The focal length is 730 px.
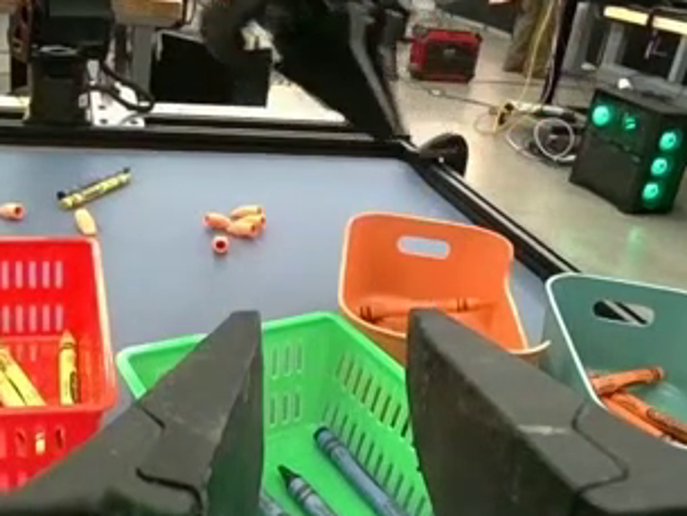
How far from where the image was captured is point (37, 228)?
51.9 centimetres

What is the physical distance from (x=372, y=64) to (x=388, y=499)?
0.778ft

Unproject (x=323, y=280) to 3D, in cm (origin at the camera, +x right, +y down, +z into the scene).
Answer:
(-1.6, 1.6, 51.9)

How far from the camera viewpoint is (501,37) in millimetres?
5475

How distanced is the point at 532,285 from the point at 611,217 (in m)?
3.429

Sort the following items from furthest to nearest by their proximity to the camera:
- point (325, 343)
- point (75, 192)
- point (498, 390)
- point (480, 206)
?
1. point (480, 206)
2. point (75, 192)
3. point (325, 343)
4. point (498, 390)

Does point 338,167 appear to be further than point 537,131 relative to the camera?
No

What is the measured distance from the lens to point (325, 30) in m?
0.400

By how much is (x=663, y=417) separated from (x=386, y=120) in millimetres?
214

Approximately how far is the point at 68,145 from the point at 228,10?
15.92 inches

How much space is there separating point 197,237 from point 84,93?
261 millimetres

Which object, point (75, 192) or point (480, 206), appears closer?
point (75, 192)

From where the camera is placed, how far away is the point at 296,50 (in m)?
0.409

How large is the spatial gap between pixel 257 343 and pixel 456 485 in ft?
0.095

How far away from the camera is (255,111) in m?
0.834

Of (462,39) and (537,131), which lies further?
(462,39)

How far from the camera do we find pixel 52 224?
1.742 ft

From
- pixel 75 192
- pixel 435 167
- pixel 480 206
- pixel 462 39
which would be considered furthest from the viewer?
pixel 462 39

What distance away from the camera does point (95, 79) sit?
0.749 metres

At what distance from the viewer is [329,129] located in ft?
2.719

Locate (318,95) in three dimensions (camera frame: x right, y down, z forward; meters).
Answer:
(-0.015, -0.094, 0.420)

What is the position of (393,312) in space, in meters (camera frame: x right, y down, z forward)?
(0.030, 0.034, 0.476)

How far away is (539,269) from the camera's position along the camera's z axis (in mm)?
581
